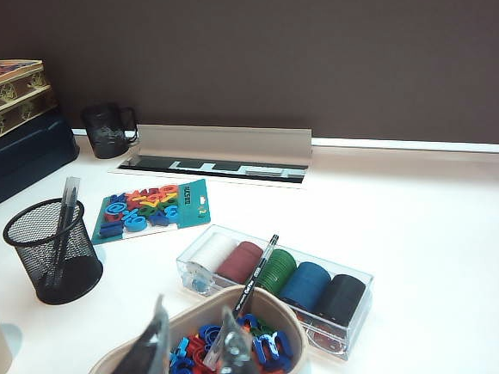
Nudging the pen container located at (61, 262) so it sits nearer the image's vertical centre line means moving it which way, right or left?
Right
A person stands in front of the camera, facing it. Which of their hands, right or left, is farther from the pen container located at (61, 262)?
Left
